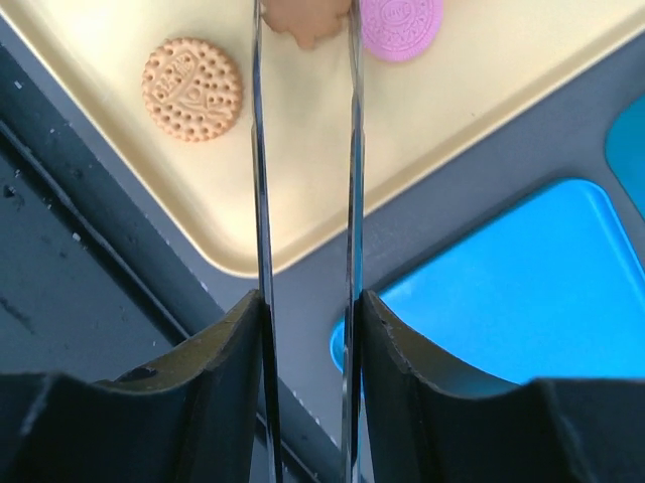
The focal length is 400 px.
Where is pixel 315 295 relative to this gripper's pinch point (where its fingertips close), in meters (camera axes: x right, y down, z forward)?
(0.000, 0.011, 0.094)

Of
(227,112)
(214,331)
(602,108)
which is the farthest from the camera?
(602,108)

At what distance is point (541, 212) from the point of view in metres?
0.231

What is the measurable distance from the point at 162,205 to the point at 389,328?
6.02 inches

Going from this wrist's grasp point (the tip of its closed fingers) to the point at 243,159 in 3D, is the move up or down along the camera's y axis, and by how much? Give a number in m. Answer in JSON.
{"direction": "up", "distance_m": 0.066}

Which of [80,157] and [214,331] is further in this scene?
[80,157]

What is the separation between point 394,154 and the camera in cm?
21.6

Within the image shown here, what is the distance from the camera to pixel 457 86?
0.679 feet

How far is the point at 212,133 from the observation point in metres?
0.198

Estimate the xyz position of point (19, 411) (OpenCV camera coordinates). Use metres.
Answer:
(-0.024, 0.013, 0.031)

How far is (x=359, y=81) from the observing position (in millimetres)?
202

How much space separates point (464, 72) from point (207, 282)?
185 mm

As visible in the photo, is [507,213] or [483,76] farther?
[507,213]

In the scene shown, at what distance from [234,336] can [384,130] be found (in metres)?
0.153

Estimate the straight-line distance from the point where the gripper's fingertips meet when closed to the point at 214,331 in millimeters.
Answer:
54

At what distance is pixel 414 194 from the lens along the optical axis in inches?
8.90

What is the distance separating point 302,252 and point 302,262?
0.015m

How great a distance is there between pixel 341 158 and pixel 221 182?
6.7 cm

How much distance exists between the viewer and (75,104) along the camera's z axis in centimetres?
20.2

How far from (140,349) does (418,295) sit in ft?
0.583

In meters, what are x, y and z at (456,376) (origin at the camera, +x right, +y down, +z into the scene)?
(0.025, 0.024, 0.072)

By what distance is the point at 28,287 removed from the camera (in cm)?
22.9

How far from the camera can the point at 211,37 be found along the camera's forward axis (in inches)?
7.66

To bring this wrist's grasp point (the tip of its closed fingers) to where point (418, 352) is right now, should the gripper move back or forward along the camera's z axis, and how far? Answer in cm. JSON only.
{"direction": "back", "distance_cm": 6.1}

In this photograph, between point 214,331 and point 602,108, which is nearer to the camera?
point 214,331

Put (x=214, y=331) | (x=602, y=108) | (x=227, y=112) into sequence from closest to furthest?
(x=214, y=331) < (x=227, y=112) < (x=602, y=108)

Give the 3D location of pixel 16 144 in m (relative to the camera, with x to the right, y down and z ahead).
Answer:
(-0.172, -0.057, 0.220)
